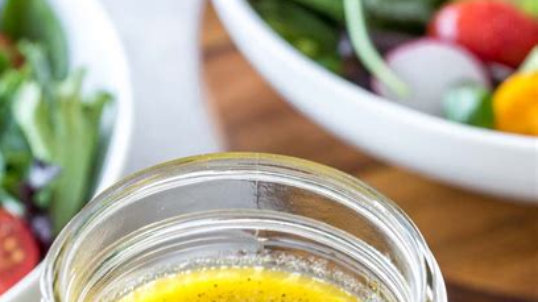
The z-distance from the camera to the point at (459, 298) is 57.3 cm.
The sliced radish at pixel (430, 73) sits 61.6 cm from the camera.
The depth at the point at (79, 116) is 58.1 cm.
Between the point at (376, 132) and the point at (230, 211), the one more in the foreground is the point at (230, 211).
Going straight from the sliced radish at pixel (430, 73) to the point at (459, 298) covers 8.2 cm.
